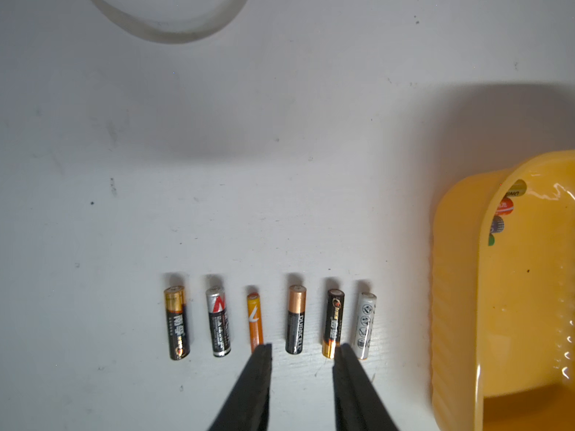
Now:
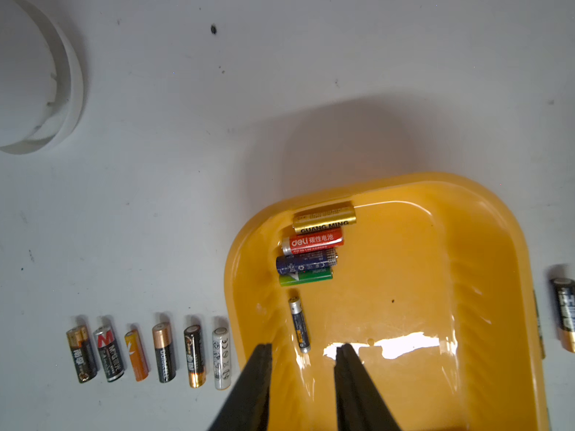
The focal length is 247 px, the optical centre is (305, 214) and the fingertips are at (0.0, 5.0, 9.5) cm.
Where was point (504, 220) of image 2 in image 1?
out of view
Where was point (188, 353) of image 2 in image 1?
[333, 319]
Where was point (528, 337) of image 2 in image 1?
out of view
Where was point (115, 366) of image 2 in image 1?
[227, 337]
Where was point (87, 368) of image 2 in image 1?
[184, 340]
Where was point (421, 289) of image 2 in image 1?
[551, 262]
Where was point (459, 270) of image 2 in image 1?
out of view
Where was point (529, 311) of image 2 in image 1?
out of view
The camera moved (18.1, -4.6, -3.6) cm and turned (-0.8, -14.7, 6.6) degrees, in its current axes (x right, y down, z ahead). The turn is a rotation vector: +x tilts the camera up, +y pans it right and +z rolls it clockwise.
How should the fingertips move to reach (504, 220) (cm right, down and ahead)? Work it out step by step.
Same point in image 1: out of view, so can't triangulate
Estimated depth ~ 12.5 cm
Right of the camera = (x - centre x) * depth / focal length = (504 - 305) * 12.5 / 247 = 10.1 cm
Down from the camera = (y - centre y) * depth / focal length = (220 - 214) * 12.5 / 247 = 0.3 cm
From the fingertips = (right, down, depth) - fingertips = (10.1, 0.3, 12.5) - (0.0, 5.0, 9.5) = (10.1, -4.7, 3.0) cm
Would closing now pinch that exact spot? no
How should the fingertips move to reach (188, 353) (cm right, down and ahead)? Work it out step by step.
Same point in image 1: (333, 319)
Lens distortion: small
Corrected for the turn = (333, 319) rotated by (0.8, 14.7, -6.6) degrees = (413, 314)
Parallax in x = 413 - 188 = 225 px
Pixels from centre = 413 - 305 = 108 px
Depth = (focal length * move right - pixels from centre * move ahead) / parallax = (247 * 18.1 - 108 * (-3.6)) / 225 = (4470.7 - (-388.8)) / 225 = 4859.5 / 225 = 21.6 cm
Right of the camera ~ -10.2 cm
Down from the camera ~ 11.4 cm
From the fingertips = (right, down, depth) - fingertips = (-10.2, 11.4, 21.6) - (0.0, 5.0, 9.5) = (-10.2, 6.4, 12.1) cm
Would closing now pinch that exact spot? no
